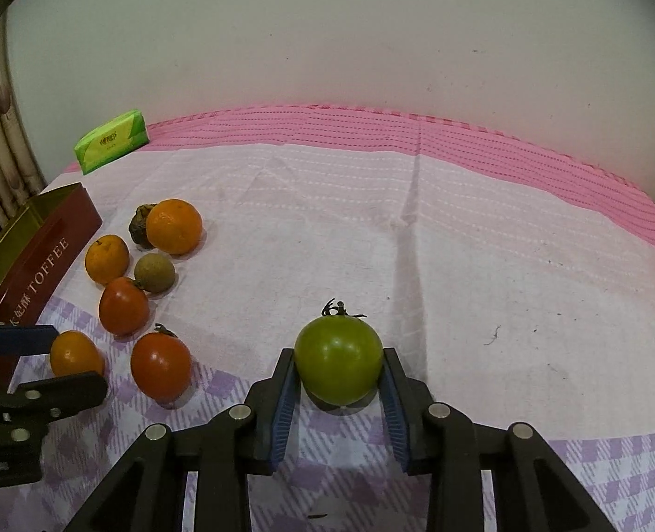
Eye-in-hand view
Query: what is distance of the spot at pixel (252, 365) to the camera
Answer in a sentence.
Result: The picture puts the spot at pixel (252, 365) at a depth of 12.5 cm.
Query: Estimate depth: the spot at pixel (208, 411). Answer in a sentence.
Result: The z-distance from the camera to the spot at pixel (208, 411) is 10.9 cm.
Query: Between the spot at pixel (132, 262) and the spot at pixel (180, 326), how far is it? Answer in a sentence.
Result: The spot at pixel (132, 262) lies at a distance from the spot at pixel (180, 326) of about 8.6 cm.
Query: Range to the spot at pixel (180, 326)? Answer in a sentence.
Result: The distance between the lens and the spot at pixel (180, 326) is 14.1 cm.
